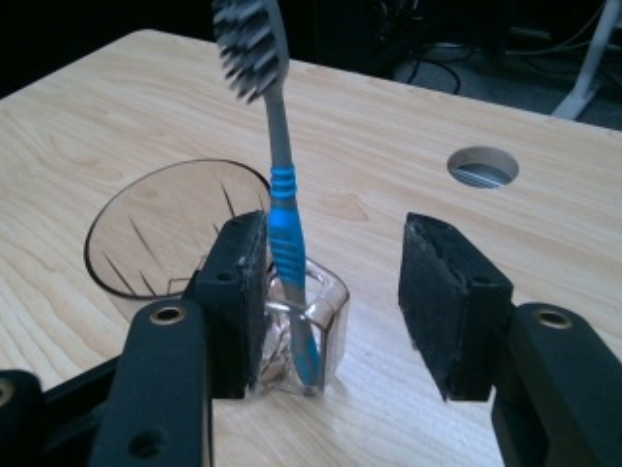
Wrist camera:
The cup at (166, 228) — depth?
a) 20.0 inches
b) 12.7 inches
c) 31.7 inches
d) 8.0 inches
d
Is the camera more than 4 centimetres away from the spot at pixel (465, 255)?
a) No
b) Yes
b
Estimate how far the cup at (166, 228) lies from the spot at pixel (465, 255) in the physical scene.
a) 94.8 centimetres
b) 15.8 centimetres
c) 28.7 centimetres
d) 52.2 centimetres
b
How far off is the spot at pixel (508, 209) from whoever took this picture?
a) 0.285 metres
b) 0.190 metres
a
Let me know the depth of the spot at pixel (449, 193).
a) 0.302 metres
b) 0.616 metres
a
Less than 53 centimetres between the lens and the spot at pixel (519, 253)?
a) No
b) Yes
b
